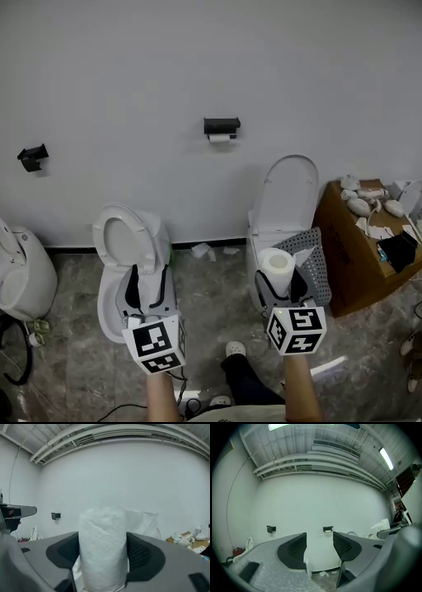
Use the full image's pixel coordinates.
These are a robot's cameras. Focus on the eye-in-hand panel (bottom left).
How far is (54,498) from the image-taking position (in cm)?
119.4

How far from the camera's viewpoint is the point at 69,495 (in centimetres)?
111.3

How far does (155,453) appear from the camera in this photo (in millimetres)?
811

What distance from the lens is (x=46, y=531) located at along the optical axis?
1.23 meters

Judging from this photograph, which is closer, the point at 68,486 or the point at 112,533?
the point at 112,533

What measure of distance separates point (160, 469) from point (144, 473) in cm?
34.7

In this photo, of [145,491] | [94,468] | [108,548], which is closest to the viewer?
[108,548]

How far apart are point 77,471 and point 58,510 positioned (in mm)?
877

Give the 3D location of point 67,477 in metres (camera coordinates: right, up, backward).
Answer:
(-0.765, 0.620, -1.137)

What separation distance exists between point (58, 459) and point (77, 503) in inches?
56.10

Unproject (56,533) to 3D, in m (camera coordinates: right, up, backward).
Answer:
(-1.024, -0.581, -1.168)

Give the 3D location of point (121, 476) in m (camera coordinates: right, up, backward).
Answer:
(0.275, 0.500, -0.939)

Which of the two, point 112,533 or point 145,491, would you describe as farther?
point 145,491

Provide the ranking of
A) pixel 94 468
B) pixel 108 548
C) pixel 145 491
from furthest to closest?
pixel 94 468 → pixel 145 491 → pixel 108 548

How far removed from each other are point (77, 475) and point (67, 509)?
0.67 metres

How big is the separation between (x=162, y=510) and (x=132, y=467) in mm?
819

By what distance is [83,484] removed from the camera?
106.2 cm

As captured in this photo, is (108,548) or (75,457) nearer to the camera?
(108,548)

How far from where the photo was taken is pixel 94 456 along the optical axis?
3.390 feet

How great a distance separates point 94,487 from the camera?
40.12 inches

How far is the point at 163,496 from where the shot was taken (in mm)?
815

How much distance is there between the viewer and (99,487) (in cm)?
100.4

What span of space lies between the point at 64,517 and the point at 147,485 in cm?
153.4
